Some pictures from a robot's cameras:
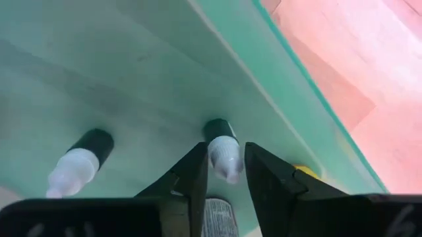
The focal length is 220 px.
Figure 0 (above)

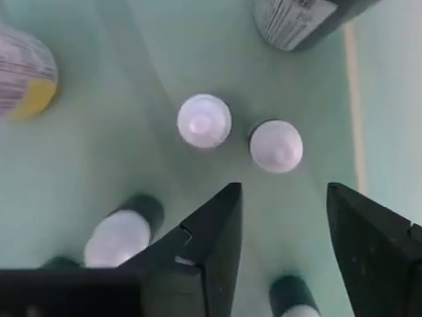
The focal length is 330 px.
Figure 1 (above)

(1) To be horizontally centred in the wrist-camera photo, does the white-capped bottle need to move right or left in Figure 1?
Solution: left
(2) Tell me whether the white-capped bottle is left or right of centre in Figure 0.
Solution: left
